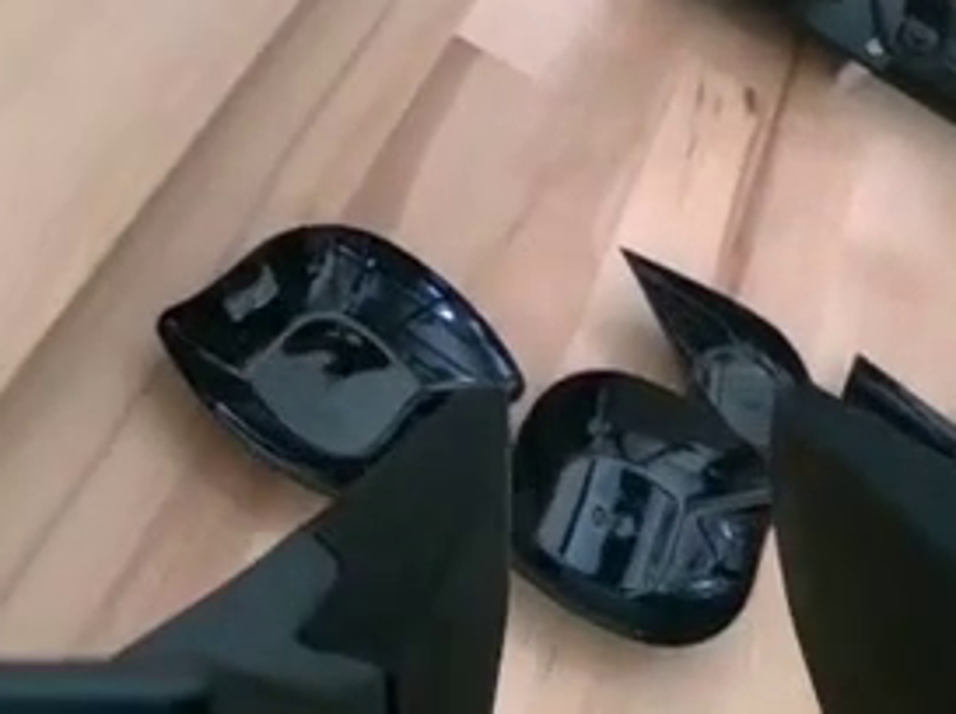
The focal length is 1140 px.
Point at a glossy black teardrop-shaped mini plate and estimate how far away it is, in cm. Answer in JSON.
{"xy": [330, 341], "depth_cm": 34.1}
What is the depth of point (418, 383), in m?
0.344
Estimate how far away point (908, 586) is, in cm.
7.6
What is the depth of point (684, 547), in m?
0.350
